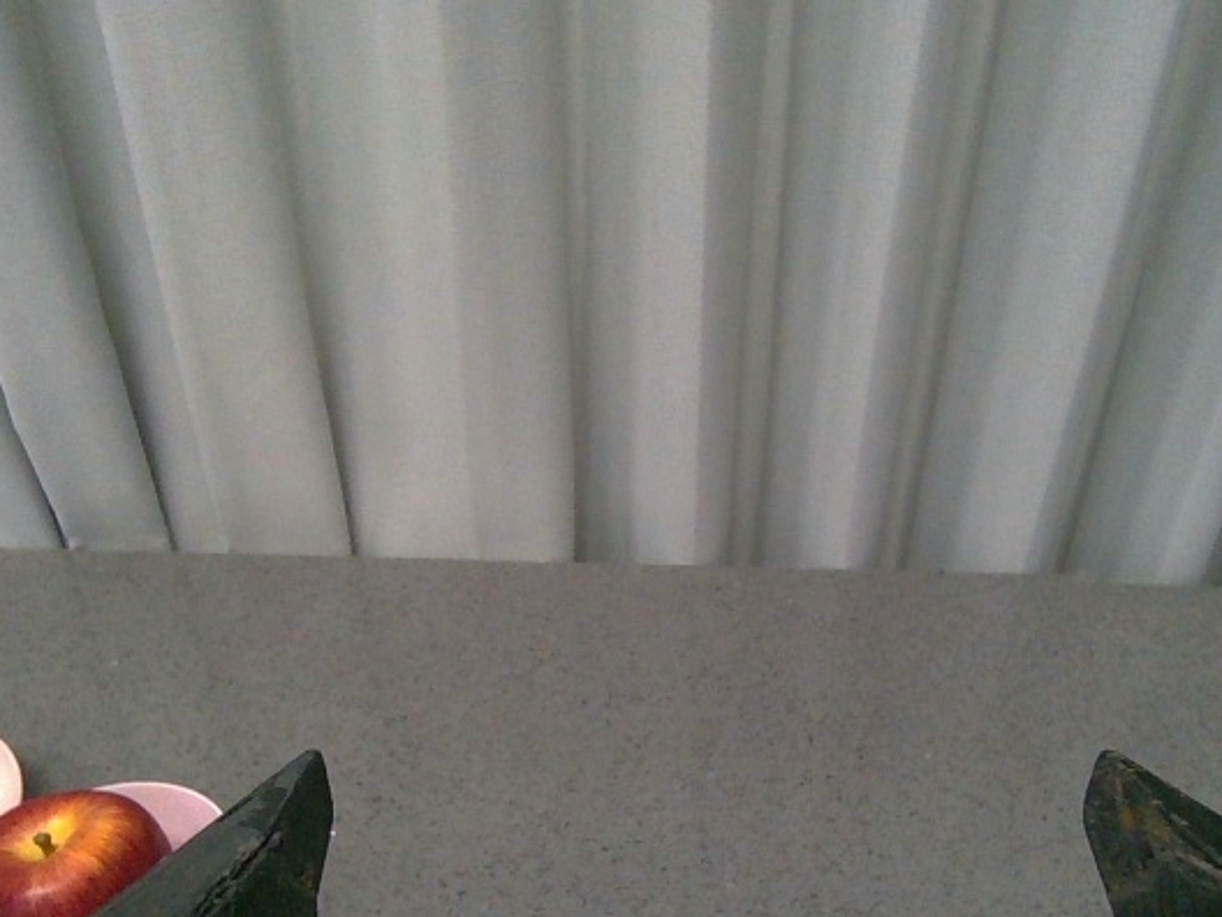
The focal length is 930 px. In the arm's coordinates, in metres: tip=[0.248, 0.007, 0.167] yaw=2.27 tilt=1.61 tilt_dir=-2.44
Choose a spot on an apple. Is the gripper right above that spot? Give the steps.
Apple: at (65, 851)
Spot straight below the gripper: below the picture
Gap right in the picture ≈ -0.224 m
Gap up in the picture ≈ 0.180 m
Picture right, in the arm's axes = (cos(yaw), sin(yaw)) = (cos(2.27), sin(2.27)) = (-0.644, 0.765)
Picture up, in the arm's axes = (-sin(yaw), cos(yaw)) = (-0.765, -0.644)
Move = gap right · picture right + gap up · picture up = -0.224 · (-0.644, 0.765) + 0.180 · (-0.765, -0.644) = (0.007, -0.287) m
Goal = tip + move = (0.248, 0.007) + (0.007, -0.287) = (0.255, -0.280) m
Distance to move = √(0.007² + (-0.287)²) = 0.287 m
Lined up (within 0.02 m)? 0.287 ≥ 0.02, so no
